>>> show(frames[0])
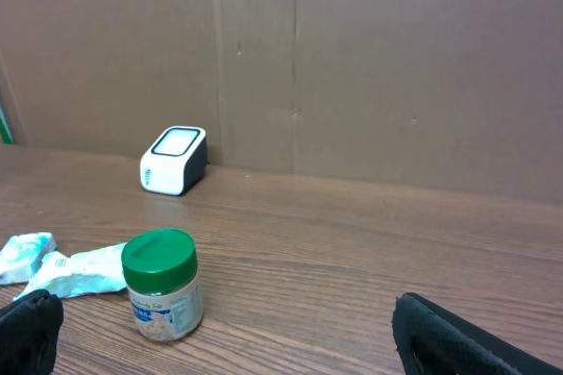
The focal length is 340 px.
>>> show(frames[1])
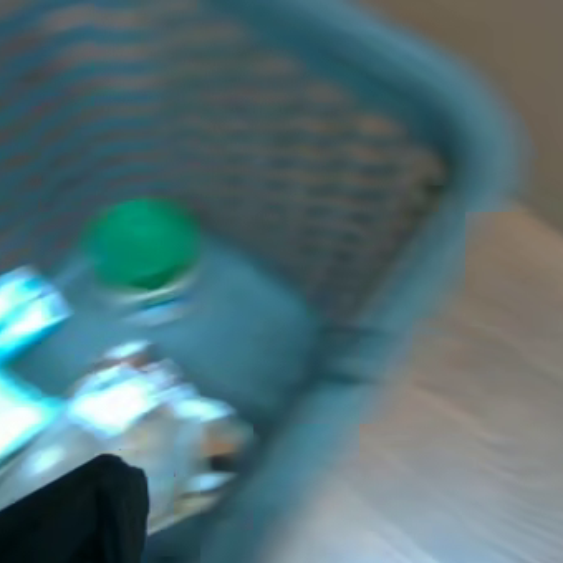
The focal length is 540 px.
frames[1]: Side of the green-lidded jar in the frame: left.
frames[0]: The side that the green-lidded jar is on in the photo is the left.
